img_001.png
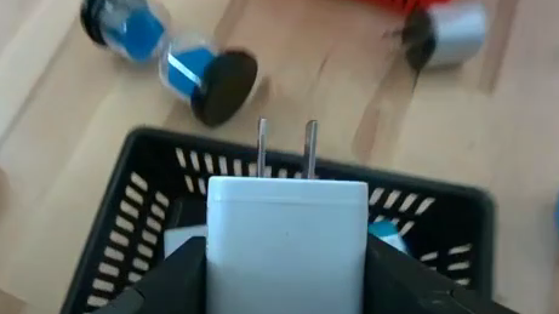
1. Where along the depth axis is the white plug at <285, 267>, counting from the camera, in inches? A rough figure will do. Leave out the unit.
3
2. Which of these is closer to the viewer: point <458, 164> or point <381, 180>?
point <381, 180>
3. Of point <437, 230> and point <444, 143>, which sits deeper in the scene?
point <444, 143>
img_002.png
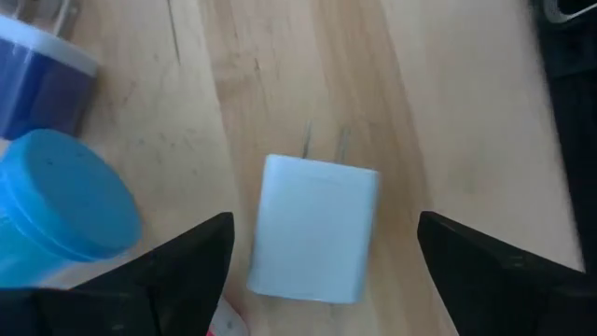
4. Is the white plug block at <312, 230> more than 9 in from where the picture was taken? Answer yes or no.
no
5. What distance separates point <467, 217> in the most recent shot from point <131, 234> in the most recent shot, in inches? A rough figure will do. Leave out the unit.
5
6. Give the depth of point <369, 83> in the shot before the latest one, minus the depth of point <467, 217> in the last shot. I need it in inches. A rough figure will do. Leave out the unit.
4
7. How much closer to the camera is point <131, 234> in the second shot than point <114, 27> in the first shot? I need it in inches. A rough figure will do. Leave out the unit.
5
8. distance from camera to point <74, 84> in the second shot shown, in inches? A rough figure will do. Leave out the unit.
4
